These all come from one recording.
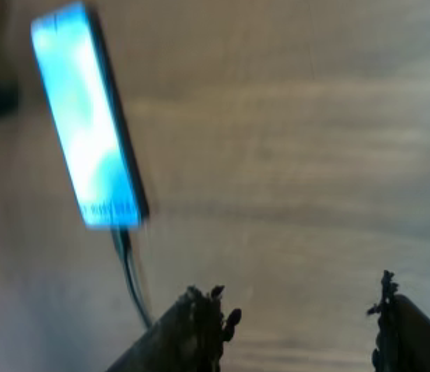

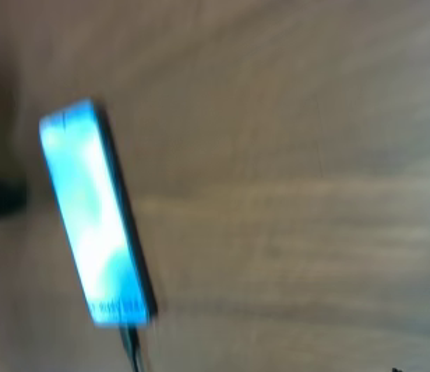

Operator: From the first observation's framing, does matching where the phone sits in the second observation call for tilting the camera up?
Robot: yes
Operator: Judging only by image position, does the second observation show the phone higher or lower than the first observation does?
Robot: lower
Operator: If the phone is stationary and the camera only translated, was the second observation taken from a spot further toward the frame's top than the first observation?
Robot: yes
